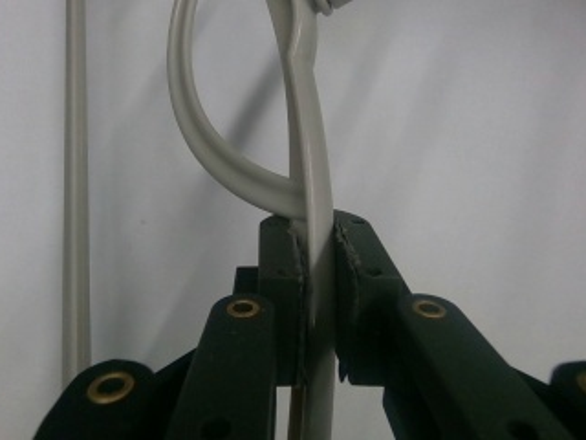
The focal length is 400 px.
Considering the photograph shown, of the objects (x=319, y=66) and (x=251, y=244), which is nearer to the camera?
(x=251, y=244)

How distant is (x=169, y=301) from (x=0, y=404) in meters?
0.069

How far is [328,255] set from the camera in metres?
0.093

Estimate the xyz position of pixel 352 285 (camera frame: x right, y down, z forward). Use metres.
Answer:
(0.011, 0.012, 0.077)

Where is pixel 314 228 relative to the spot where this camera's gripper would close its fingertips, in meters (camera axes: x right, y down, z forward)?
(0.000, -0.006, -0.020)

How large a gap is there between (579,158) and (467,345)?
0.599 ft

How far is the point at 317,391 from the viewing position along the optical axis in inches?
3.36

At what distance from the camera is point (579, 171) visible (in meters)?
0.194

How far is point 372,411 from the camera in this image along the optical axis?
0.144 m

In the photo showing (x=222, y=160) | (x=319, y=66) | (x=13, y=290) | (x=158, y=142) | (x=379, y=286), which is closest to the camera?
(x=379, y=286)

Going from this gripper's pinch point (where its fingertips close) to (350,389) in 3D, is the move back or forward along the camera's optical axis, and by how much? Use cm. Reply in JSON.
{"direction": "forward", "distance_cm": 3.2}

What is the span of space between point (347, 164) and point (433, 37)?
3.95 inches

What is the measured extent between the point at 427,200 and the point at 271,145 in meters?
0.077

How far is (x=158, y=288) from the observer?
6.28 inches

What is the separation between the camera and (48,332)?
150 millimetres

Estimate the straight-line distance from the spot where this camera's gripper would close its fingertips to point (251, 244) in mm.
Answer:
61

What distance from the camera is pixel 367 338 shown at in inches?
3.01

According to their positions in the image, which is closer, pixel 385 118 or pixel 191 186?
pixel 191 186

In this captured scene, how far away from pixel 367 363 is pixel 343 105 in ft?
0.499

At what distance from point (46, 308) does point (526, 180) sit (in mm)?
218

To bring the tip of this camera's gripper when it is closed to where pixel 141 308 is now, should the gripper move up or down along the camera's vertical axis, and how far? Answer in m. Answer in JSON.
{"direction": "down", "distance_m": 0.028}

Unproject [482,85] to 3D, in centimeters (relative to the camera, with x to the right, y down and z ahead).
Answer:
(10.0, -7.1, 21.4)

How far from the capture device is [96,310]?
0.154 metres

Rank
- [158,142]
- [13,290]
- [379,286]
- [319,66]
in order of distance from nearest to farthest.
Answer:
[379,286] < [13,290] < [158,142] < [319,66]

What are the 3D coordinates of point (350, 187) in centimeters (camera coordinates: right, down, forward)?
(2.6, -1.5, 18.4)

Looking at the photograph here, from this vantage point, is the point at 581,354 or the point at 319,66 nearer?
the point at 581,354

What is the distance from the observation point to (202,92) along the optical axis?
202 mm
